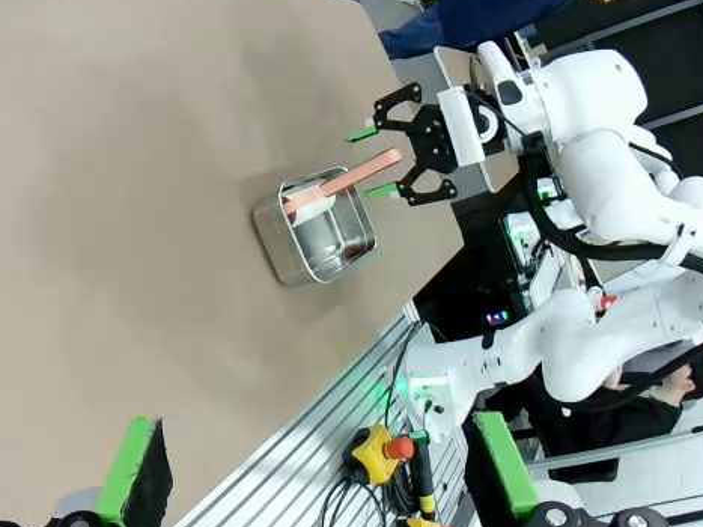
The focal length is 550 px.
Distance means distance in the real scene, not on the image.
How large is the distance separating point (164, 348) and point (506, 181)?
1993 mm

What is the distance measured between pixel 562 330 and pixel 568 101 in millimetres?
506

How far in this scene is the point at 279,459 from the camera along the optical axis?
76.9 cm

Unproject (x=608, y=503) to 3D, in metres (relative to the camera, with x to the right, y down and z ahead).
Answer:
(1.465, 1.321, 2.625)

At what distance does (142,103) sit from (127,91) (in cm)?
2.2

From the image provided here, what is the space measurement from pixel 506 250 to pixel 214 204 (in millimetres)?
1712

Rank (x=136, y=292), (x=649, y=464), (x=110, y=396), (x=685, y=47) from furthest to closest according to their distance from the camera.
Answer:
(x=685, y=47)
(x=649, y=464)
(x=136, y=292)
(x=110, y=396)

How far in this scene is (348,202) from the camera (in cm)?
75.9

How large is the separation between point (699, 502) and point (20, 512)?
9.869 feet

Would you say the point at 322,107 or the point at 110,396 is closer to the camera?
the point at 110,396

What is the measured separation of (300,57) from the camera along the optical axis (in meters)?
0.841

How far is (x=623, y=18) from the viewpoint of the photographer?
3.380 meters

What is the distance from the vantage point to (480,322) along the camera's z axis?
2.548 meters

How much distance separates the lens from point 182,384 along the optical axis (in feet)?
1.592

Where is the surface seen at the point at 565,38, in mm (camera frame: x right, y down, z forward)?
(1612, -1671, 3636)

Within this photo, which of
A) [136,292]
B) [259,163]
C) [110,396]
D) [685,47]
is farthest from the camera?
[685,47]

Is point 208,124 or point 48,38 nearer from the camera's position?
point 48,38

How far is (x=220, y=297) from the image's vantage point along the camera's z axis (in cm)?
55.9

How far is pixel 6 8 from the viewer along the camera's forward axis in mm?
407

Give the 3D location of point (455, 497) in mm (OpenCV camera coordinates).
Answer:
(254, 552, 1203)

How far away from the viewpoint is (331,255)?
29.51 inches

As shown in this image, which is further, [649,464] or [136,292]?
[649,464]

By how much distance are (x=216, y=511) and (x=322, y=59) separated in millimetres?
734
